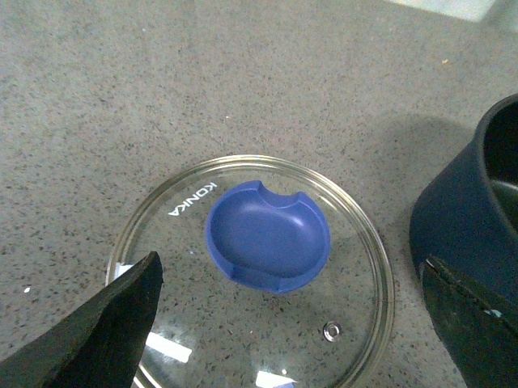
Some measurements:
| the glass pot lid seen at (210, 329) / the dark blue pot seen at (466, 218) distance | 14.7 centimeters |
